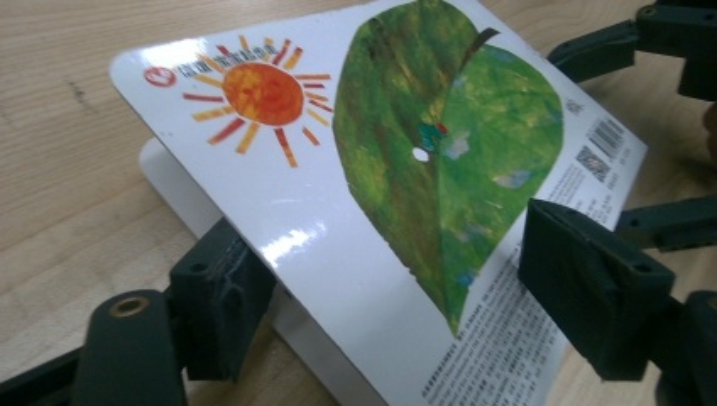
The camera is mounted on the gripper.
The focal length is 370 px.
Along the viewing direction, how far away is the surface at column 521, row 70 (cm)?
16.7
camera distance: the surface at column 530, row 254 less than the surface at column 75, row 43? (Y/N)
Y
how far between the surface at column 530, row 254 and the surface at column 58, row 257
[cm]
13.0
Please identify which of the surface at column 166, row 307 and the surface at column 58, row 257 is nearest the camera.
surface at column 166, row 307
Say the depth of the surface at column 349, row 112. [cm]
9.8
